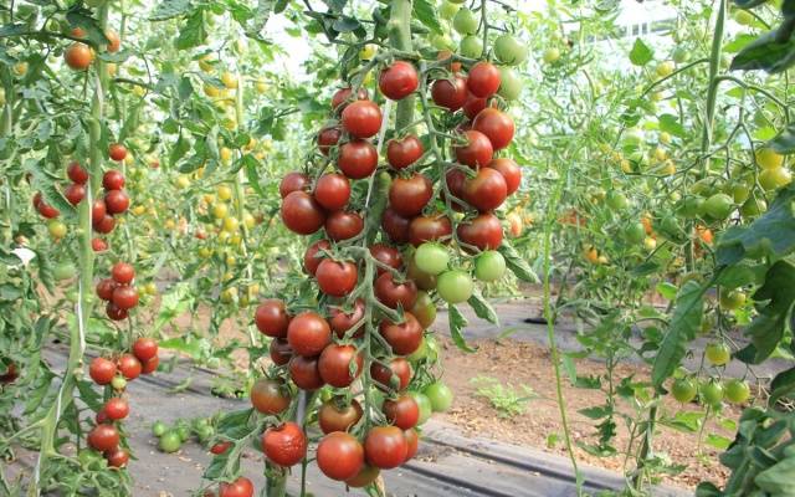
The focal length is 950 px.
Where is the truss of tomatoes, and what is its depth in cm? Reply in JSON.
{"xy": [394, 262], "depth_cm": 84.2}
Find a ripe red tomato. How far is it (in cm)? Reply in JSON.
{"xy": [339, 456], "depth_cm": 76.9}
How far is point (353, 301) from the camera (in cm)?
79.4
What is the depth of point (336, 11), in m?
0.944
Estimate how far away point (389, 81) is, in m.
0.803
